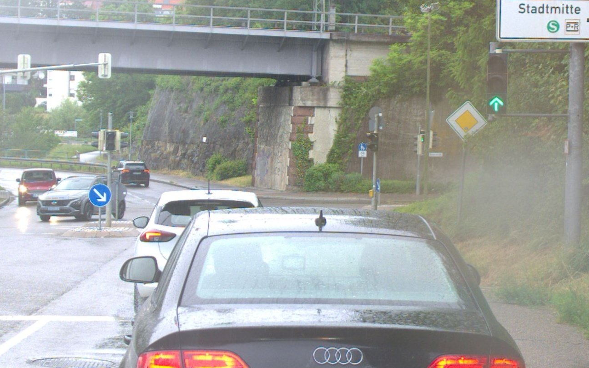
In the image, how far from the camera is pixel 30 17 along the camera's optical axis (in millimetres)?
76137

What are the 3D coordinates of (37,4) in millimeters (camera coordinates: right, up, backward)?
(-12640, 8754, -76308)

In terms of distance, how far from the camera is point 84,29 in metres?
78.0

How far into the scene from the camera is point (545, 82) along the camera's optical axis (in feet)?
91.4

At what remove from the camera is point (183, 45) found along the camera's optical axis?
7947 cm

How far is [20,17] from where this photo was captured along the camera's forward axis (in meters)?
76.0

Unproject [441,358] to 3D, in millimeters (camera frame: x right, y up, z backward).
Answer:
(549, -648, -5832)

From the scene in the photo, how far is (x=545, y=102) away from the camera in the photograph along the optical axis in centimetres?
2698

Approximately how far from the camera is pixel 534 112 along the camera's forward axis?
26.9 meters

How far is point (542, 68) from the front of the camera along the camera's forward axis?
3150 cm

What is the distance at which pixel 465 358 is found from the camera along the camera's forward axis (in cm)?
577
